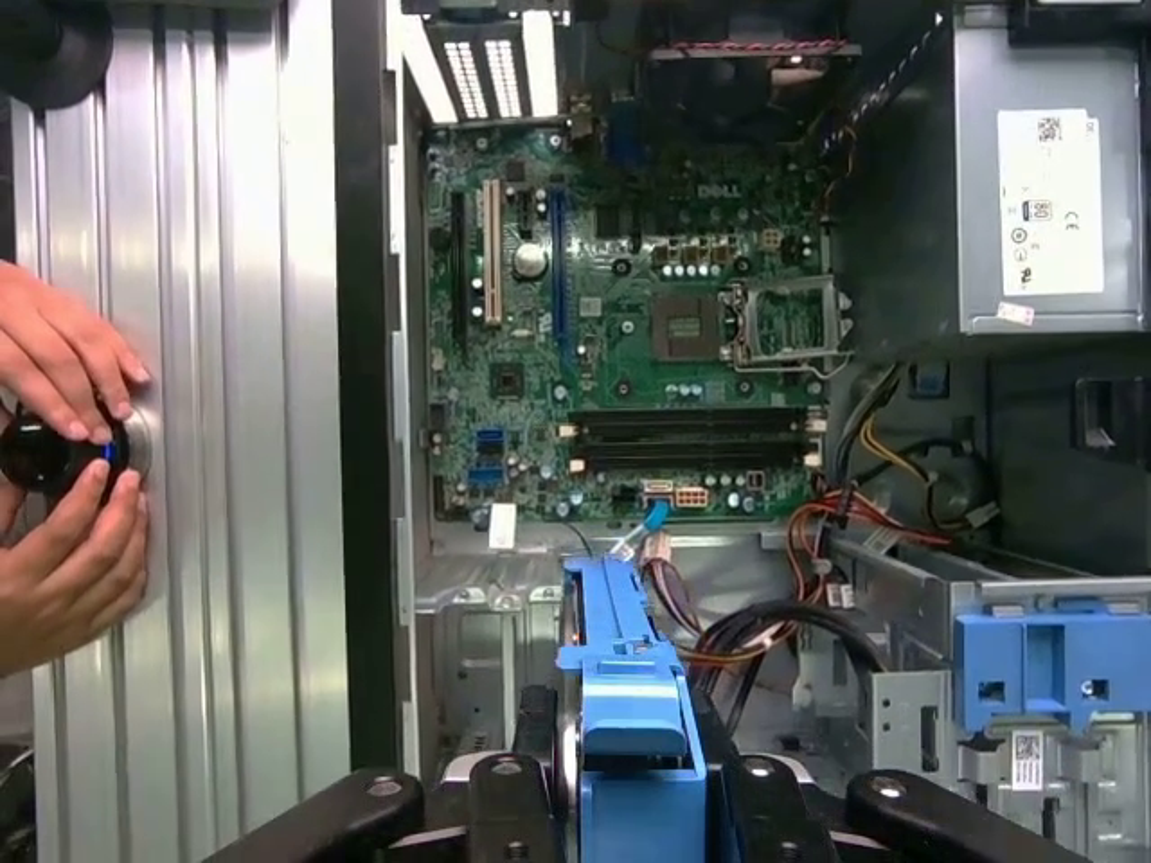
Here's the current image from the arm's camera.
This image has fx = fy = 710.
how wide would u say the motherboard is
25 centimetres.
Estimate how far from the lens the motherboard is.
44 centimetres.
